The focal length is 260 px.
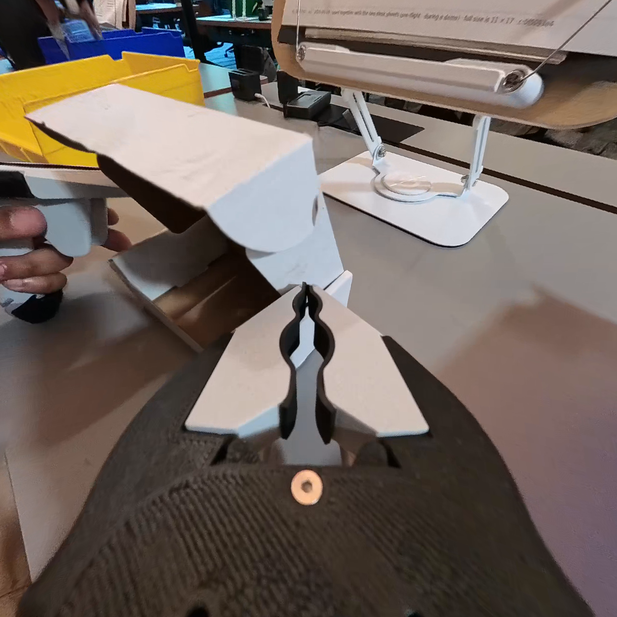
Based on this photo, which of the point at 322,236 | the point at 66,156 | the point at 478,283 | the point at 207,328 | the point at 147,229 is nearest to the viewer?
the point at 322,236

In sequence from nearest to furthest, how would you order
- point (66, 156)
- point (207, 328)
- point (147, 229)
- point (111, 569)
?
point (111, 569) → point (207, 328) → point (147, 229) → point (66, 156)

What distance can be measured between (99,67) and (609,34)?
0.719 metres

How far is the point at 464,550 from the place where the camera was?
0.139ft

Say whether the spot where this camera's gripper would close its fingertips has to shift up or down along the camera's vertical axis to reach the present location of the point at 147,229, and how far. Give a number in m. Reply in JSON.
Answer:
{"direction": "up", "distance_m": 0.081}

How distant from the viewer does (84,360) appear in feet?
0.673

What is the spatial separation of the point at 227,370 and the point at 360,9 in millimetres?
304

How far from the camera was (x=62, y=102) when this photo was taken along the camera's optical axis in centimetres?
14.9

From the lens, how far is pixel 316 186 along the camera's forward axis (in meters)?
0.106

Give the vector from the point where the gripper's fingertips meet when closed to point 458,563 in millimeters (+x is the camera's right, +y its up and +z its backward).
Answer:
(24, -55, 112)

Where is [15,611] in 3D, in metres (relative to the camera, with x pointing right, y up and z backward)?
(-0.148, -0.153, -0.131)

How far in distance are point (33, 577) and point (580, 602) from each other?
22.1 cm

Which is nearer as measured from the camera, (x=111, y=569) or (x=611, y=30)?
(x=111, y=569)

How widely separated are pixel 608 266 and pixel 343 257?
0.262 m

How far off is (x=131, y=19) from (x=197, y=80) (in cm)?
67.6

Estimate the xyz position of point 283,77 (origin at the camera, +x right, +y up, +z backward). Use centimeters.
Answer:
(-5.6, 52.5, -58.8)

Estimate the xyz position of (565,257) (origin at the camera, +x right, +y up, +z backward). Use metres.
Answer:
(0.264, 0.052, -0.266)

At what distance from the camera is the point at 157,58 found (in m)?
0.474

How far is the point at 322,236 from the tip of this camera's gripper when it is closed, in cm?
2.9

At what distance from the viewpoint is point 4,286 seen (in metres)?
0.203

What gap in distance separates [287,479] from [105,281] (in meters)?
0.296

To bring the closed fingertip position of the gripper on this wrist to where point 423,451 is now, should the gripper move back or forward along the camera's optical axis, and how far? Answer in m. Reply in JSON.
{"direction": "back", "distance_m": 0.093}

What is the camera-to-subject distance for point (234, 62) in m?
4.018

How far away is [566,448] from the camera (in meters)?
0.160

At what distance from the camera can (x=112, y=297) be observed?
247 mm

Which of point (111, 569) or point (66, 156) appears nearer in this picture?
point (111, 569)

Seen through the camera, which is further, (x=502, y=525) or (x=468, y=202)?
(x=468, y=202)
